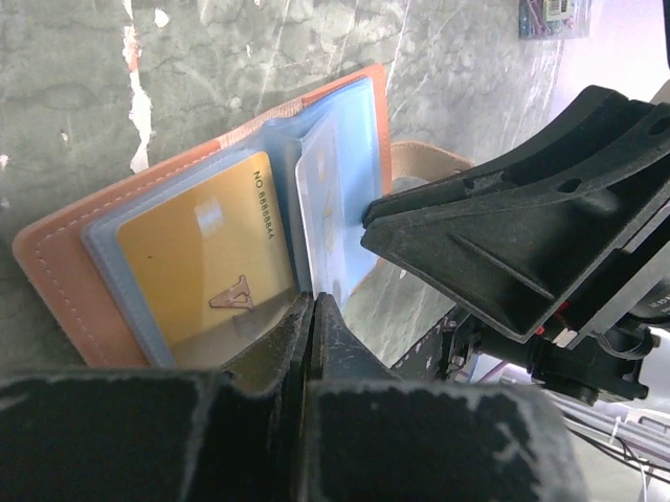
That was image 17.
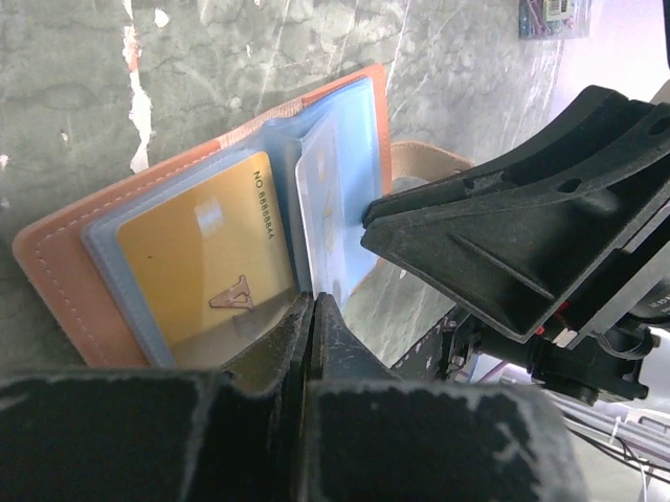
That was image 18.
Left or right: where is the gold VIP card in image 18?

left

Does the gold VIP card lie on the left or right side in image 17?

left

